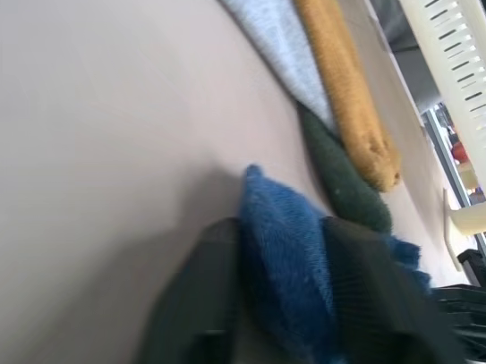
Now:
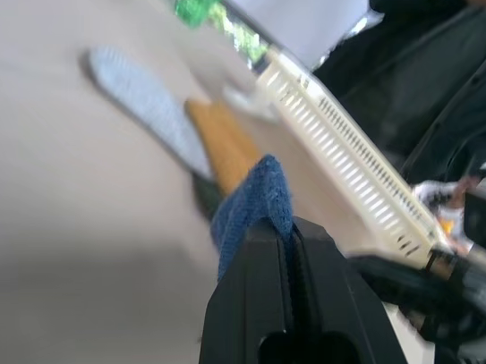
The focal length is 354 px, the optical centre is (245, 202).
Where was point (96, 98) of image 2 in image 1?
out of view
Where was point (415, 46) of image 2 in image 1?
out of view
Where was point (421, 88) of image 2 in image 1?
out of view
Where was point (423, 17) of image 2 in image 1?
out of view
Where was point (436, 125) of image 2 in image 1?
out of view
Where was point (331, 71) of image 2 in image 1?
out of view
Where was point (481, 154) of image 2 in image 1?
out of view
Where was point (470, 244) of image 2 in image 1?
out of view
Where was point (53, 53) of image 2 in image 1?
out of view
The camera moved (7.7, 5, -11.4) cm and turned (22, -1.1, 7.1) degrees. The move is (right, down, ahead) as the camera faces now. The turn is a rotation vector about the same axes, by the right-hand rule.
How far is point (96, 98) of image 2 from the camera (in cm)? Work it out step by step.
In image 1: out of view, so can't triangulate
Depth by eye ≈ 26.6 cm
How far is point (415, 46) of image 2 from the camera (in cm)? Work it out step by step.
In image 1: out of view, so can't triangulate
Depth by eye ≈ 83.8 cm
